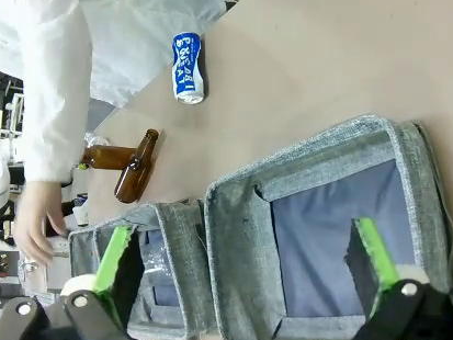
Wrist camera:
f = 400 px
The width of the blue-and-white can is 4.9 centimeters.
